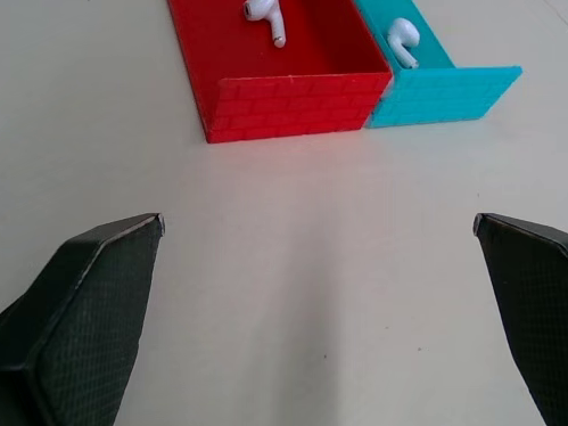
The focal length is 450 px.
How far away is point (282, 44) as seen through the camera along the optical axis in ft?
0.80

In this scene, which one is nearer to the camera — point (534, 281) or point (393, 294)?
point (534, 281)

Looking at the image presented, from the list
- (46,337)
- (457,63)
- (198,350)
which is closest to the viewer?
(46,337)

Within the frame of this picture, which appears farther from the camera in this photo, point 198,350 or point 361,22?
point 361,22

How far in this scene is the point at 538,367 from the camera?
0.08 m

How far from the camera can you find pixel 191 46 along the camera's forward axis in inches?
9.03

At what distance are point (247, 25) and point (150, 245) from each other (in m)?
0.19

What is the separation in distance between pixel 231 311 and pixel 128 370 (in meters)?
0.08

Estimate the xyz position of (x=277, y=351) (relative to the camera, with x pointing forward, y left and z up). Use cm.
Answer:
(15.9, 0.2, -4.8)

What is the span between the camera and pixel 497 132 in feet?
0.87

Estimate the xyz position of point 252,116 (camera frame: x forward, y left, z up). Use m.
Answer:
(0.191, 0.013, 0.040)

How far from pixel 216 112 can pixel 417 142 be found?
0.11 m

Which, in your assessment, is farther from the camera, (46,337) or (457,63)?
(457,63)

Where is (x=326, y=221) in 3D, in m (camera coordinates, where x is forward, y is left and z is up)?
(0.194, -0.018, -0.003)

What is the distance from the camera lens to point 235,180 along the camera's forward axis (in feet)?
0.63

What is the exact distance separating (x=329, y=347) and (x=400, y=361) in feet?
0.09

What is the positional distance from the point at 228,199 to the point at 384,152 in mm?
88

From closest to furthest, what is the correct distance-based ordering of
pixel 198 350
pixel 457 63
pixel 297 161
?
pixel 198 350
pixel 297 161
pixel 457 63

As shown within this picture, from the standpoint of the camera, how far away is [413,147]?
23.6cm

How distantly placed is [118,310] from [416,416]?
0.399ft

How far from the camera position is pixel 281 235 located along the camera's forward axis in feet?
0.61

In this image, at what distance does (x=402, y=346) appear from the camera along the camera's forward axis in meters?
0.17

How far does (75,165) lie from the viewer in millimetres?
177
